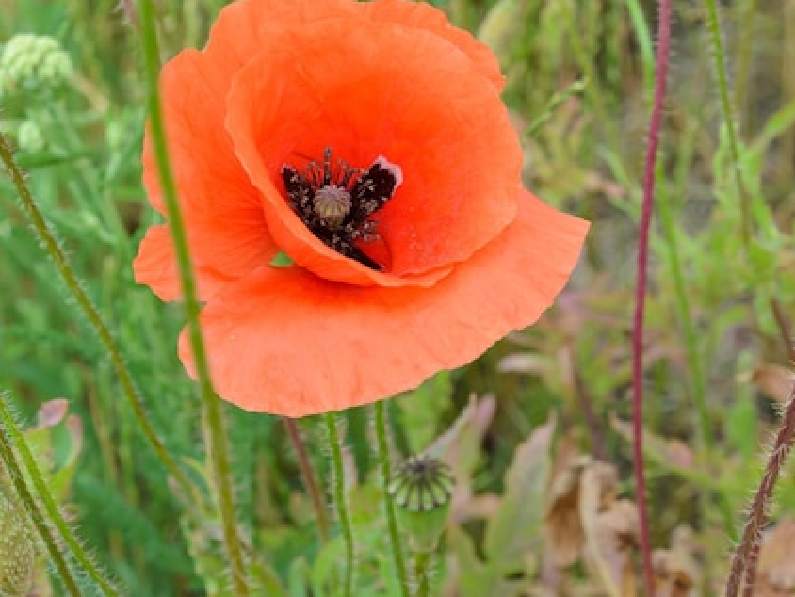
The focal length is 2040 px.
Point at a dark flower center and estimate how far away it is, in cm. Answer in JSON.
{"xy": [341, 200], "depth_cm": 35.7}
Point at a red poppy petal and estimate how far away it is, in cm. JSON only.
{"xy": [379, 326], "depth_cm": 32.2}
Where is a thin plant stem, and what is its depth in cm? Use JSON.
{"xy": [673, 247], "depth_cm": 42.6}
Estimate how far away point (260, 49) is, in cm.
33.9
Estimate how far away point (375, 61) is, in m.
0.347
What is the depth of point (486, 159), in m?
0.343
